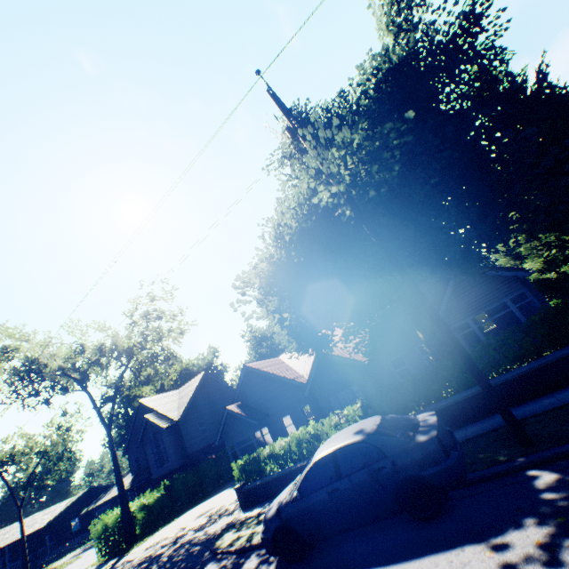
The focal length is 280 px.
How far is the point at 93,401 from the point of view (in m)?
22.4

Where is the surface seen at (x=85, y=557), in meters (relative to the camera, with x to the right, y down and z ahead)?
(-16.87, 23.21, 24.16)

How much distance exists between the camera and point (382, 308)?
13812 millimetres

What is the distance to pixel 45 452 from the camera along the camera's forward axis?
38.7 m

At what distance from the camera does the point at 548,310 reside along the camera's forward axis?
316 inches

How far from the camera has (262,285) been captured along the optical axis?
37.9 ft

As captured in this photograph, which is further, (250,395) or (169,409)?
(169,409)

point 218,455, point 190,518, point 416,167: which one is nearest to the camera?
point 416,167

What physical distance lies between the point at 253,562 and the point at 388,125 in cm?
1085

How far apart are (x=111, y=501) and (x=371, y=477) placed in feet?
139

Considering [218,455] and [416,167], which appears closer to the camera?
[416,167]

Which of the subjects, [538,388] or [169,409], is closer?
[538,388]

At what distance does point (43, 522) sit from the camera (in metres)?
40.5

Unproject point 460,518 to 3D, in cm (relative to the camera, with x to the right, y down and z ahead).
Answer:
(287, 383, 466)

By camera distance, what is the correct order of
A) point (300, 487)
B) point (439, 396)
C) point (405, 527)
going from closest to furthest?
point (405, 527) < point (300, 487) < point (439, 396)

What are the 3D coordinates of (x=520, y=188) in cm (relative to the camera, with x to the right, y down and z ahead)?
(650, -266, 784)

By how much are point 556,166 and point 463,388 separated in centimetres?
833

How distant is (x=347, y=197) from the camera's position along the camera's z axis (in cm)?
789

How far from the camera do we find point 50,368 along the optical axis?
69.4ft

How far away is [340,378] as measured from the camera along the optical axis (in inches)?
773

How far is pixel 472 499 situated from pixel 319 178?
771cm

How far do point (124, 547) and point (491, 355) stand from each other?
2456 cm

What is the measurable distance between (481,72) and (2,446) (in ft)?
205
